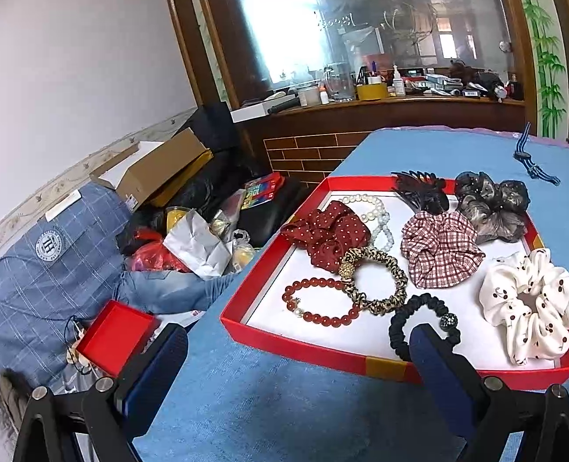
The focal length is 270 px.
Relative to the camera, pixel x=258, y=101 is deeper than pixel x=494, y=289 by 98.1 centimeters.
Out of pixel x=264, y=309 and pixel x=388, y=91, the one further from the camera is pixel x=388, y=91.
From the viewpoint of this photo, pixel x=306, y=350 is 16.4 centimeters away.
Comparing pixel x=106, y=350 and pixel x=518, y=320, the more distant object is pixel x=106, y=350.
